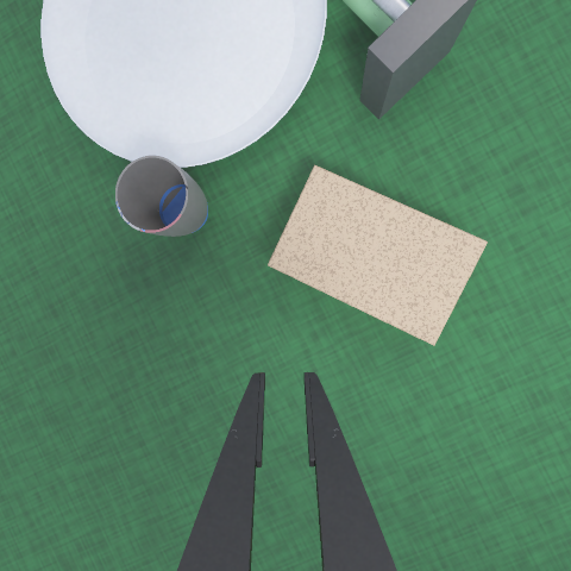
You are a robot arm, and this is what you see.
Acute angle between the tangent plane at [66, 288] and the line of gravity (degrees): 90
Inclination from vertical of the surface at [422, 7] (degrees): 90
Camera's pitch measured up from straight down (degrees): 7
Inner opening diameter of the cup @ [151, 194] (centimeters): 5
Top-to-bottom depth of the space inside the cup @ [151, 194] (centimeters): 6
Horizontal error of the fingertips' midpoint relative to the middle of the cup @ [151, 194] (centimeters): 13
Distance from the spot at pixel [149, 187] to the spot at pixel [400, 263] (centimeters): 18
